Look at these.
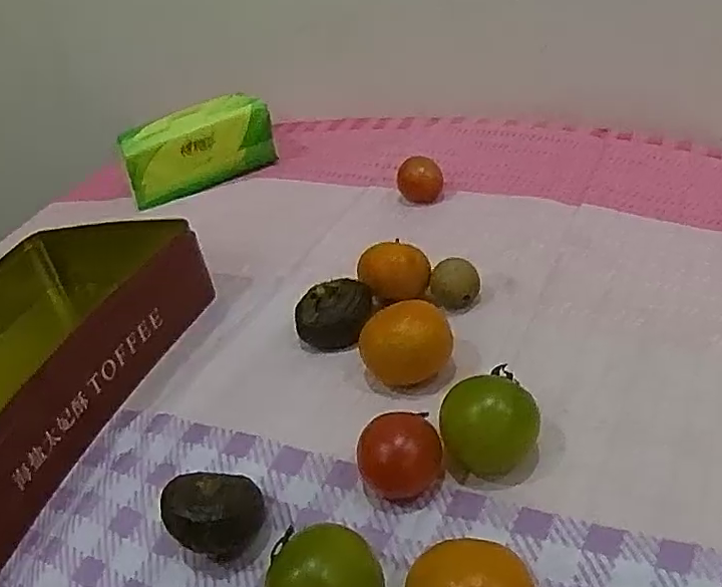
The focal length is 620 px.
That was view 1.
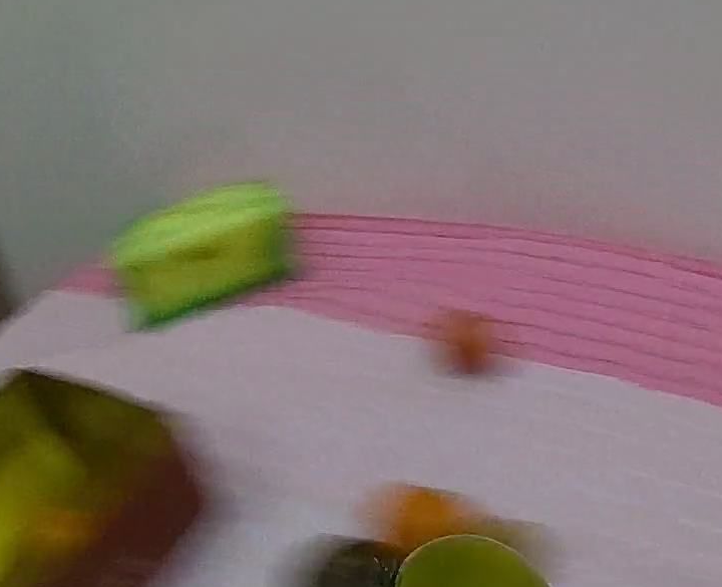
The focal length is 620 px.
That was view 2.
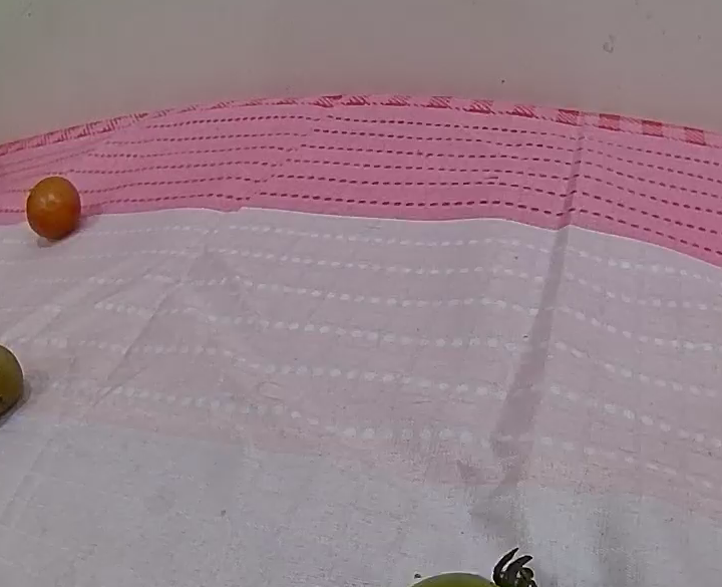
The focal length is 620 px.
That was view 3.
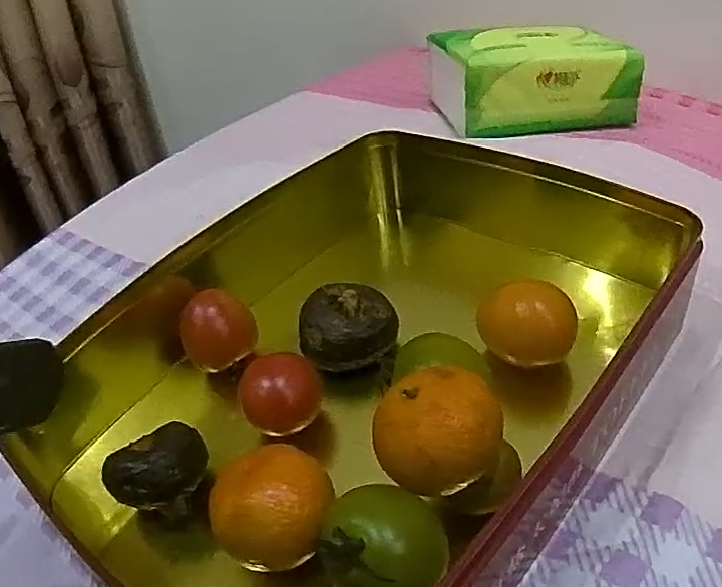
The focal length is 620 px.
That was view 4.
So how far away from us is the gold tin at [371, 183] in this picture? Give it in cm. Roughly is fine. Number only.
33

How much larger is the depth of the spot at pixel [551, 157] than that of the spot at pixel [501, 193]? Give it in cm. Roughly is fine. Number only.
9

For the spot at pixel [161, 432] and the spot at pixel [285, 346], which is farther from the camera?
spot at pixel [285, 346]

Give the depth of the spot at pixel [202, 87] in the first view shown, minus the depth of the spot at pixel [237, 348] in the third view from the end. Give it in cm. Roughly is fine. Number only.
30

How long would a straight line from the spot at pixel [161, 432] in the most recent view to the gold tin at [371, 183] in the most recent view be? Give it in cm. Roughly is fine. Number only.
18

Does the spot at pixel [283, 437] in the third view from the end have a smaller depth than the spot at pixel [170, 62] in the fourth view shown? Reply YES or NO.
YES

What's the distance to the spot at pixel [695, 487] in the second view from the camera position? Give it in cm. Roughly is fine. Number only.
23

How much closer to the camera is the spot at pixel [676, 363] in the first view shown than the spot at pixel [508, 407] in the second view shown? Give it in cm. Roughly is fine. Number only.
4

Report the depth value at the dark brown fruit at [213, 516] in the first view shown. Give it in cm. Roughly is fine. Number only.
20

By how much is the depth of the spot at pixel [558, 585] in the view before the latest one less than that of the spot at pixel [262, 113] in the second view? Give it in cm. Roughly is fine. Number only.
45

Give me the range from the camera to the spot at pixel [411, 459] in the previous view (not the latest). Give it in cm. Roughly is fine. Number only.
15

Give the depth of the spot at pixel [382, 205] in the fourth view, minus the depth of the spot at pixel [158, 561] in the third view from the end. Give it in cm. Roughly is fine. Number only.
10

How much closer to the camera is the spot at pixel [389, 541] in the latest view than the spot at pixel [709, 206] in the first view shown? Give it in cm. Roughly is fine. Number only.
22

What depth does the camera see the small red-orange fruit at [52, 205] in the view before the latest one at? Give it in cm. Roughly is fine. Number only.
29

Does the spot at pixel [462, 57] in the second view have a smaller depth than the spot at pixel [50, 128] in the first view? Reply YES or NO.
YES

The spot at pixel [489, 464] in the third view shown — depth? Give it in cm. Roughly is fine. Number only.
15

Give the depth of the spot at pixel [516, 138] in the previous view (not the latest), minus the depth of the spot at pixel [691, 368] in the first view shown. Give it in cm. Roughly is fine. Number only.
7

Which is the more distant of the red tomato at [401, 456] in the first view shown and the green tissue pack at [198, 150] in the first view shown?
green tissue pack

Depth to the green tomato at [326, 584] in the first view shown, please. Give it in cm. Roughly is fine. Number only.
16

